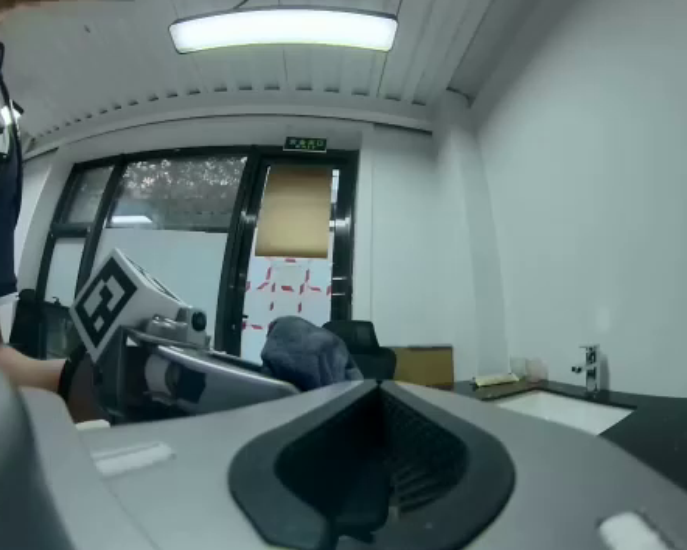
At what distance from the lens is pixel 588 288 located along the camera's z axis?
1.944ft

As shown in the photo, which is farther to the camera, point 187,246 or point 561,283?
point 187,246

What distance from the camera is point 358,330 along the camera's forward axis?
1.229 meters

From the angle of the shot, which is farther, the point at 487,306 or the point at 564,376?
the point at 487,306

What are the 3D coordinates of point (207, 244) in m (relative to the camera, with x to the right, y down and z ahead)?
(-1.120, -0.239, 1.820)

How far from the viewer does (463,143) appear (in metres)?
1.342

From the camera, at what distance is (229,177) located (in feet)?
6.403

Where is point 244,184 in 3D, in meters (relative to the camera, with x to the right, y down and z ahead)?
(-0.862, -0.768, 1.895)

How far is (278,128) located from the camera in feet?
5.912

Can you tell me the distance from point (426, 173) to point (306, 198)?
99.6 centimetres

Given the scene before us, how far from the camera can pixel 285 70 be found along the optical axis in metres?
1.502

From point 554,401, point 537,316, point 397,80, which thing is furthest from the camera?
point 397,80

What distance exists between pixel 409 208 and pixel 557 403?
1413 mm

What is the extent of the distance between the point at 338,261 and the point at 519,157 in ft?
4.556

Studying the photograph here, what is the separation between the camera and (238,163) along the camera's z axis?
1.983m

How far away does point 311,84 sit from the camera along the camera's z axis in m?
1.629

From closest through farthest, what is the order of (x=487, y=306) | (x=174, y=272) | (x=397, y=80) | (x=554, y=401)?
(x=554, y=401), (x=487, y=306), (x=397, y=80), (x=174, y=272)

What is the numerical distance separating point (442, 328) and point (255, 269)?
1402 mm

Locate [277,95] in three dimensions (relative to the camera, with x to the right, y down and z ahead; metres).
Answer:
(-0.598, -1.489, 1.664)

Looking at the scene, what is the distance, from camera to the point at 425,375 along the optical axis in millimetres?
1249

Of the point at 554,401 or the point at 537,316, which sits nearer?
the point at 554,401

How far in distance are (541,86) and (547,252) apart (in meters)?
0.873

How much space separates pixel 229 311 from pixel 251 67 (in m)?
1.931
